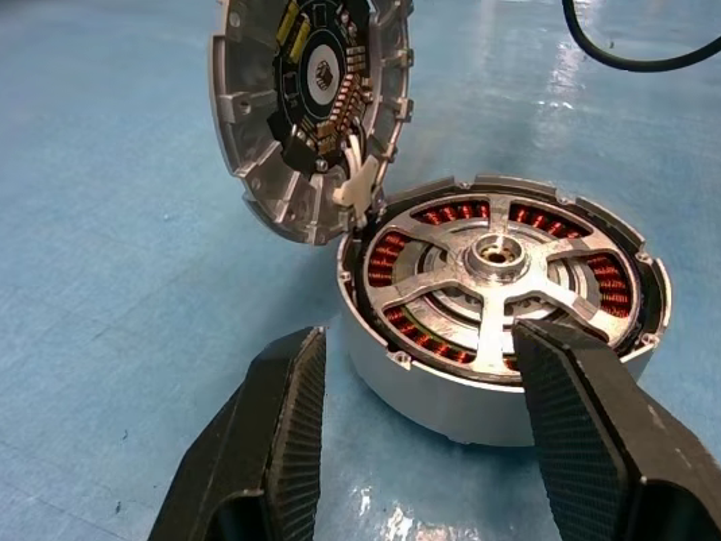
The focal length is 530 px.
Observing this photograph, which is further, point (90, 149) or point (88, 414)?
point (90, 149)

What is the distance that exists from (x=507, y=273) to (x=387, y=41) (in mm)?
81

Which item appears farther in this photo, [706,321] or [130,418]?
[706,321]

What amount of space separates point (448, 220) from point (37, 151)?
211mm

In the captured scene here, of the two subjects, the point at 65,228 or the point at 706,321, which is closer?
the point at 706,321

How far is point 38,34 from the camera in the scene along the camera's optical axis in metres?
0.382

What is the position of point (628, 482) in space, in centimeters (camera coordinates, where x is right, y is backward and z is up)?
(3.3, -6.5, -2.6)

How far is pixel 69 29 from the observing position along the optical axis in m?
0.388

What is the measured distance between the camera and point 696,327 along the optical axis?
180mm

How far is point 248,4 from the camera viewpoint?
0.109 metres

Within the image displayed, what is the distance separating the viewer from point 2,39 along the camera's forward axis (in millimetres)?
376

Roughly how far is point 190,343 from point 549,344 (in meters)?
0.119

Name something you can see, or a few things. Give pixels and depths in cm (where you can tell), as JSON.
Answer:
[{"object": "motor housing", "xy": [504, 332]}, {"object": "spoked rotor", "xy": [497, 279], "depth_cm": 15.2}]

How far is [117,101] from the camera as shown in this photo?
304 millimetres

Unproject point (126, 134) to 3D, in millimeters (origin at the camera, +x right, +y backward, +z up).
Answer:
(-121, -276, 70)

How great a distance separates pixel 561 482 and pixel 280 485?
1.76 inches

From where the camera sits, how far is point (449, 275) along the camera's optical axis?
156 mm

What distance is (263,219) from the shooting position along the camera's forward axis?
5.06 inches
